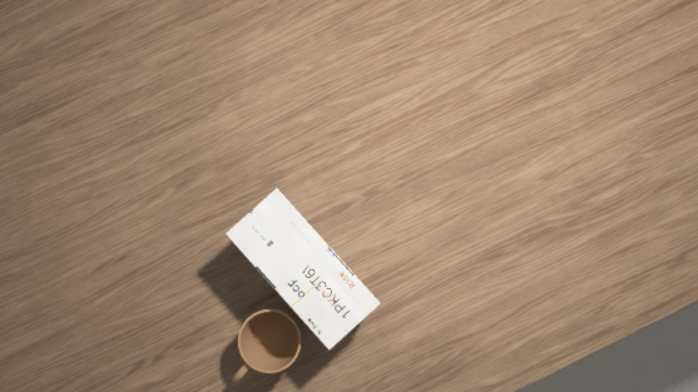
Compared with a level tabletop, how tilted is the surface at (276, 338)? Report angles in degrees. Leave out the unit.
0

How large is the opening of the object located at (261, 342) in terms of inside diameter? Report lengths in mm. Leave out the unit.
77

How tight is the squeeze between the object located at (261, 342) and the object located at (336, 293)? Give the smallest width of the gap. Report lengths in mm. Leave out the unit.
13

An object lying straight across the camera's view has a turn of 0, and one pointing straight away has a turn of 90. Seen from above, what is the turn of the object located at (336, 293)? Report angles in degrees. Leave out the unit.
48

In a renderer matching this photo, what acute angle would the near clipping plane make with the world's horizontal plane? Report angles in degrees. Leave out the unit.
8

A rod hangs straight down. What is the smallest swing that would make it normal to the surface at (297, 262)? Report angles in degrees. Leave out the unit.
0

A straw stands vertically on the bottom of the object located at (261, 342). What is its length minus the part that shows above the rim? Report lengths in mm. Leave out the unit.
70

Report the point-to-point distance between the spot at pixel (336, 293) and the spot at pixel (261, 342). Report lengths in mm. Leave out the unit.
172

